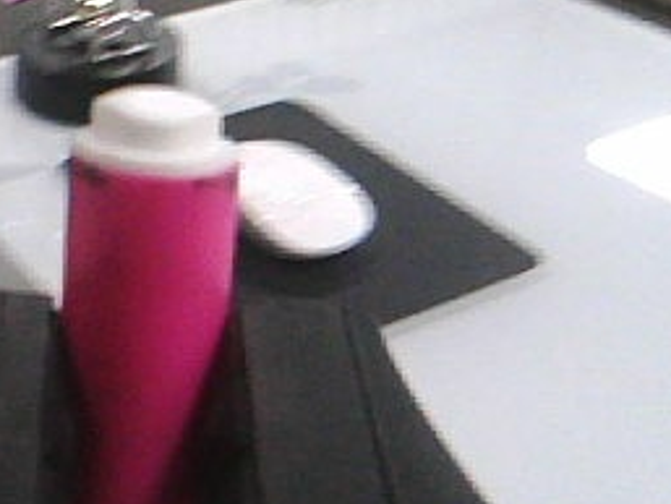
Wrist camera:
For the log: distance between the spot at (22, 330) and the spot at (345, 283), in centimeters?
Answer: 50.9
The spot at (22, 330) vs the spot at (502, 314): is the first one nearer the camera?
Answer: Yes.
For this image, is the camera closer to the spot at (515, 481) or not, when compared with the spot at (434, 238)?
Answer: Yes.
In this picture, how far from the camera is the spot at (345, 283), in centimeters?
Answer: 61.5
